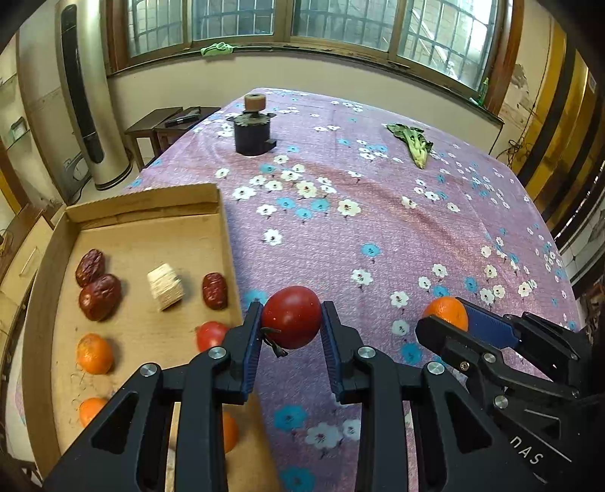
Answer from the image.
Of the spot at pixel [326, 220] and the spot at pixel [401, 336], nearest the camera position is the spot at pixel [401, 336].
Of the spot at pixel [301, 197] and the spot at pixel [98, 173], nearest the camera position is the spot at pixel [301, 197].
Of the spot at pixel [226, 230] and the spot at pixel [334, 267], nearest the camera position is the spot at pixel [226, 230].
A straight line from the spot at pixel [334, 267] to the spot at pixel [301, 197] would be 0.104 metres long.
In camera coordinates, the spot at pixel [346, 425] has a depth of 0.135 metres.
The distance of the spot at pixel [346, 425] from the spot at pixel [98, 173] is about 2.071 metres.
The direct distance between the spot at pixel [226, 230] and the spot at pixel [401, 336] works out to 0.182 metres.
